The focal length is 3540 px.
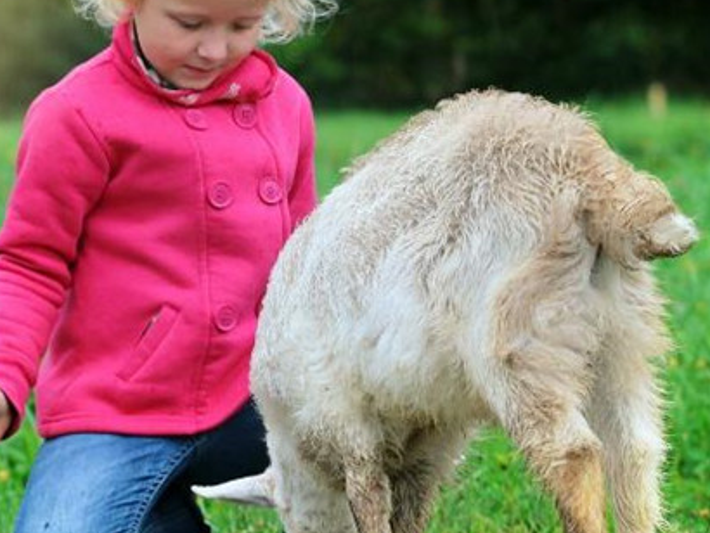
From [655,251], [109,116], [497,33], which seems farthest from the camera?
[497,33]

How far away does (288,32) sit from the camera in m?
7.26

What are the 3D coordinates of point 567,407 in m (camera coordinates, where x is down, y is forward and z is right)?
(0.20, 4.99, 0.30)

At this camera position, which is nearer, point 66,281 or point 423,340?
point 423,340

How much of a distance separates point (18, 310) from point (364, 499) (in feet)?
4.23

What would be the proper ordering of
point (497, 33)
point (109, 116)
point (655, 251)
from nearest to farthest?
point (655, 251) < point (109, 116) < point (497, 33)

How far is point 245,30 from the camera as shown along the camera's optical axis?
6.80 metres

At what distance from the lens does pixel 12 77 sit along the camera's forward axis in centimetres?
4920

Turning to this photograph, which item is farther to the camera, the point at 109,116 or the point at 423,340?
the point at 109,116

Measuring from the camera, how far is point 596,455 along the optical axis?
4976 millimetres

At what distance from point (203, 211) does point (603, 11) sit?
33131mm

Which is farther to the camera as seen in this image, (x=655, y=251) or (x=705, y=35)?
(x=705, y=35)

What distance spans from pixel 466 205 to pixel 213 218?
1.78 metres

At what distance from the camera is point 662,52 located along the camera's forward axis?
134 feet

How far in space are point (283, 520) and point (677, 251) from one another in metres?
1.69

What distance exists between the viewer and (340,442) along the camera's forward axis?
5.77 meters

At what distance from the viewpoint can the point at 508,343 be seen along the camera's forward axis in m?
5.00

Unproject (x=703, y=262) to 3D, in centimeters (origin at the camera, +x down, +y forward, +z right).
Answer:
(-2, 1320, 130)

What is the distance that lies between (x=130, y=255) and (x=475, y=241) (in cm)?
194

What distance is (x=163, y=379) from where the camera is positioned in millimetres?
7071

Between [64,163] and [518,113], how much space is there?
1.62 meters

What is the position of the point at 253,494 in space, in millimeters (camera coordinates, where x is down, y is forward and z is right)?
(415, 6464, -185)

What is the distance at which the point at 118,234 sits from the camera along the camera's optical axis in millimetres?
7062
